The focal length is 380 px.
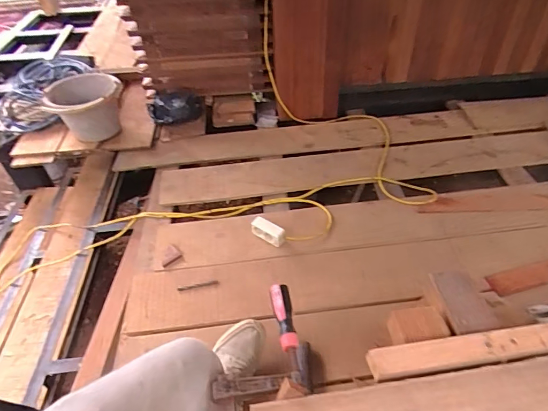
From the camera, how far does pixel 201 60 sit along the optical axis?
158.6 centimetres

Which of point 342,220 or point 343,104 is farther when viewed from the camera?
point 343,104

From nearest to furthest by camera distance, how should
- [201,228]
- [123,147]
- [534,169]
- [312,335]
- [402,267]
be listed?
[312,335] < [402,267] < [201,228] < [534,169] < [123,147]

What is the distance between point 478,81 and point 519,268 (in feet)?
3.18

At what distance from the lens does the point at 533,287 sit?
103.9 cm

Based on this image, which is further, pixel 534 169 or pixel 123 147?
pixel 123 147

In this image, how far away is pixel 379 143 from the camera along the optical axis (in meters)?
1.55

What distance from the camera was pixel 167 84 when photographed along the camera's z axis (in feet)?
5.56

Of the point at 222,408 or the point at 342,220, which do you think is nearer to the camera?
the point at 222,408

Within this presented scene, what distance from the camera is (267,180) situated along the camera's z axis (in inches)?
54.99

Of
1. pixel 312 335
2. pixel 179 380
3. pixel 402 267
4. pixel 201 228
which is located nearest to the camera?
pixel 179 380

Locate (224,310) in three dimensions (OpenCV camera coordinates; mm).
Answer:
(-134, 286, 1046)

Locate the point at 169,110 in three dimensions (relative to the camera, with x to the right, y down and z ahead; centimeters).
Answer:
(-42.8, -39.1, 159.2)

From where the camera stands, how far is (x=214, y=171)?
1.47 m

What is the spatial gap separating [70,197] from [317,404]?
6.199ft

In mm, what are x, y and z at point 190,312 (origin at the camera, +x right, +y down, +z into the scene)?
(-228, 290, 1050)

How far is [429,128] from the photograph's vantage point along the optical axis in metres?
1.62

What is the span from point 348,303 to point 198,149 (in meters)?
0.87

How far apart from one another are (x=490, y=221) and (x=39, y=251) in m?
1.71

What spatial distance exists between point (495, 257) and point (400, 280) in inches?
12.30

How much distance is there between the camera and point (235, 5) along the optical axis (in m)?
1.46

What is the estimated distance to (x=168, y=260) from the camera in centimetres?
117.4

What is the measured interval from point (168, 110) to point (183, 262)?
2.401ft
